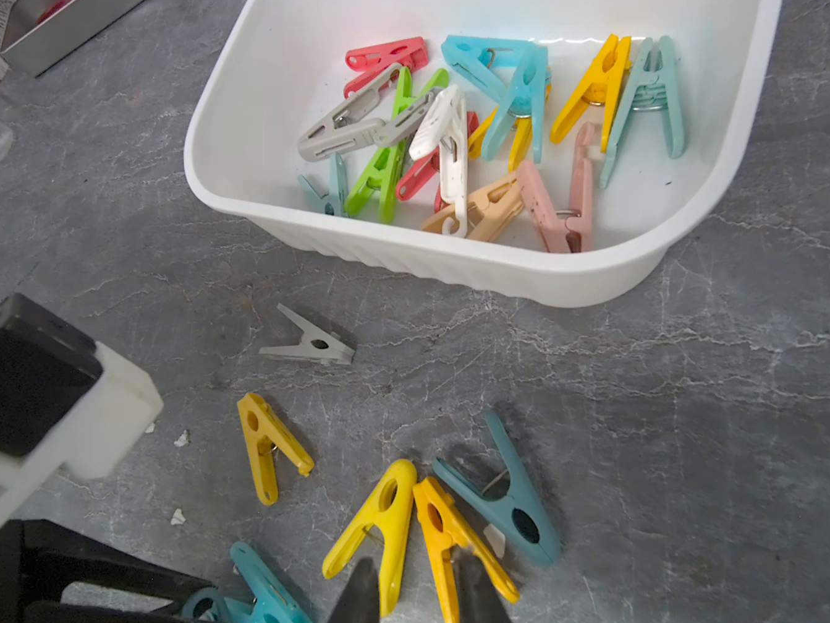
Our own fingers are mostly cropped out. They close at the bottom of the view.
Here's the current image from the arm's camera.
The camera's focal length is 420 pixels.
> Which way to the grey clothespin near x=312, y=347 from the tool tip, left or right?
left
> Measured only along the gripper's pointing direction, how far away from the fingertips is the grey clothespin near x=312, y=347, in mm?
roughly 136 millimetres
